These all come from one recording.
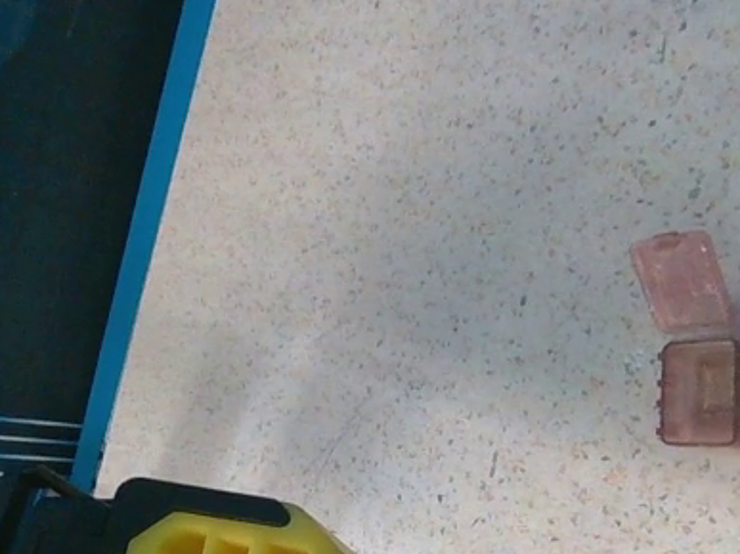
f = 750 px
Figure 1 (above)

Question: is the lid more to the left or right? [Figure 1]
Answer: right

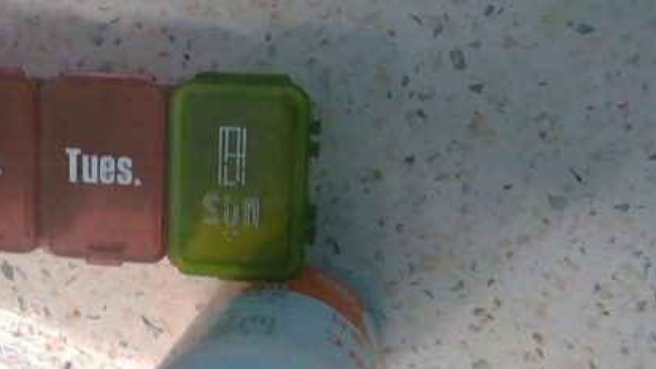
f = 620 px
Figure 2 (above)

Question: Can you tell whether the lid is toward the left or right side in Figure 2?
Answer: left

